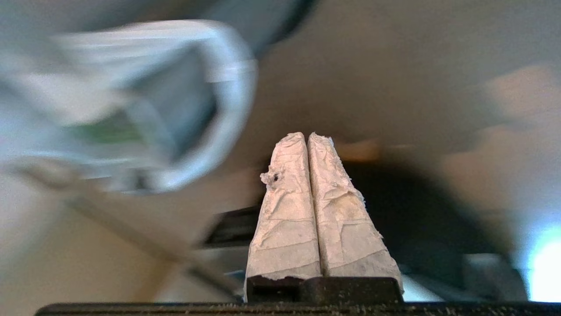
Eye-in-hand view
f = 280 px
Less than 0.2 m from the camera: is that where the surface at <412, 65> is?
No
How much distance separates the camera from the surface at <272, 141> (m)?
0.627 m
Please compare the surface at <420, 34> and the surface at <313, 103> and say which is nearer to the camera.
The surface at <420, 34>
